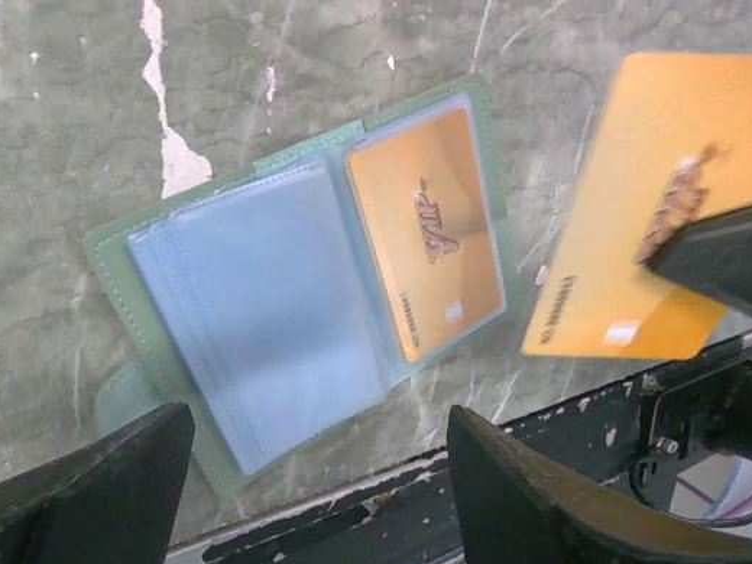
How far must you still advance to be level with the orange credit card at pixel (699, 138)? Answer in a sentence.
Answer: For the fingertips to be even with the orange credit card at pixel (699, 138), the arm must advance 34 millimetres.
The thin credit card at pixel (417, 177) sits on which side of the fingers, left or right? Answer in a sentence.
Answer: For alignment with the thin credit card at pixel (417, 177), the direction of travel is right.
how far away is the thin credit card at pixel (417, 177) from the camera in this shot
Answer in a sentence.
Answer: From where the picture was taken, the thin credit card at pixel (417, 177) is about 208 millimetres away.
Sideways distance, fingertips to the orange credit card at pixel (699, 138)? Answer in a sentence.
Answer: The left/right gap between the gripper fingers and the orange credit card at pixel (699, 138) measures 77 millimetres to the right.
